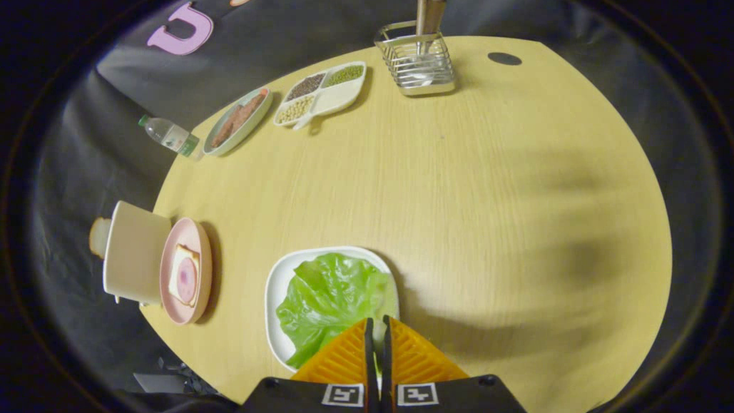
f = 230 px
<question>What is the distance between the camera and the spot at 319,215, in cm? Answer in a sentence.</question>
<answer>Relative to the camera, the spot at 319,215 sits at a depth of 25.1 centimeters.</answer>
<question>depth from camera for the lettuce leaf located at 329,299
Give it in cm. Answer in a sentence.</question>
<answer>Along the camera's viewing axis, the lettuce leaf located at 329,299 is 17.5 centimeters out.</answer>
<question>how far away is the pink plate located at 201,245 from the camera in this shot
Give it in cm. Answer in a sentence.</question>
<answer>The range from the camera to the pink plate located at 201,245 is 28.5 centimeters.</answer>
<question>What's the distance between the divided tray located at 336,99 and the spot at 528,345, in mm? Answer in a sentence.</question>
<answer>distance from the divided tray located at 336,99 to the spot at 528,345 is roughly 406 millimeters</answer>
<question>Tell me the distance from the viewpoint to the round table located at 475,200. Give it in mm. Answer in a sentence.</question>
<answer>The range from the camera to the round table located at 475,200 is 192 millimeters.</answer>
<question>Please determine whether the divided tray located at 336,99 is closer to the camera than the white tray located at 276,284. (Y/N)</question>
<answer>N.</answer>
